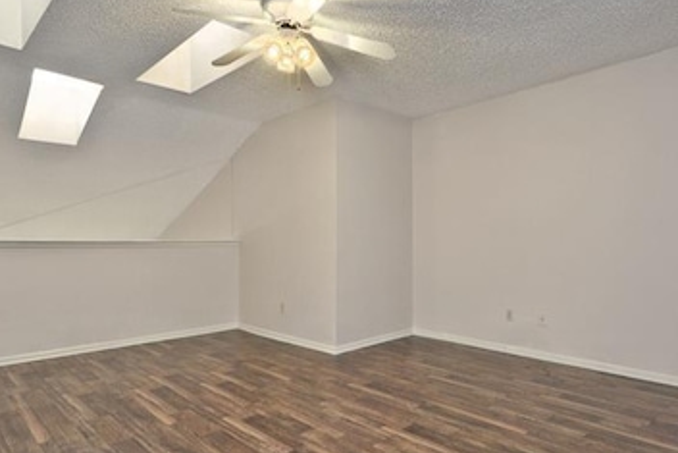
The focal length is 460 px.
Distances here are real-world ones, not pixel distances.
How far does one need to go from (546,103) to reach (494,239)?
1301 millimetres

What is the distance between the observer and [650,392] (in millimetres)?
3115

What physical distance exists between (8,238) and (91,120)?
1.55 meters

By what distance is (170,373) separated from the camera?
148 inches

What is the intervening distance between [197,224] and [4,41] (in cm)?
303

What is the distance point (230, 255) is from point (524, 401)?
3646 millimetres

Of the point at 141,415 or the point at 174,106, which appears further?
the point at 174,106

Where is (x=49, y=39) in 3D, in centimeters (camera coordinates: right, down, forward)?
(-185, -120, 304)

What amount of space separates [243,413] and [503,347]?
8.22 ft

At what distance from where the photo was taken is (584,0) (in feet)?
8.46

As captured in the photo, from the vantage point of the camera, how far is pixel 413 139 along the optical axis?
16.7 ft

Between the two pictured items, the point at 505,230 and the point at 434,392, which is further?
the point at 505,230

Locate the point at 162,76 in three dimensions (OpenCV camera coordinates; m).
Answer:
(-1.44, -1.24, 3.87)

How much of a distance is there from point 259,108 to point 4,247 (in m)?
2.57

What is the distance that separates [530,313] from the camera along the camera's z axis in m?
4.06

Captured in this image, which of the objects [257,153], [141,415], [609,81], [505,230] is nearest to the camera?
[141,415]

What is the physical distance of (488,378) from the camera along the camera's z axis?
3488 mm

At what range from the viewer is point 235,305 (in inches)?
219

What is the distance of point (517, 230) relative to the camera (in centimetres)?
417

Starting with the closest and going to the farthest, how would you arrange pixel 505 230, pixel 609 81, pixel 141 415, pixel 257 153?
pixel 141 415
pixel 609 81
pixel 505 230
pixel 257 153

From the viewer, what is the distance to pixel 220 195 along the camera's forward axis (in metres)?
5.77

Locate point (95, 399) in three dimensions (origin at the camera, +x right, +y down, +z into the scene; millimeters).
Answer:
(-1621, 1160, 3174)

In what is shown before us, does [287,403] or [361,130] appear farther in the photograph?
[361,130]
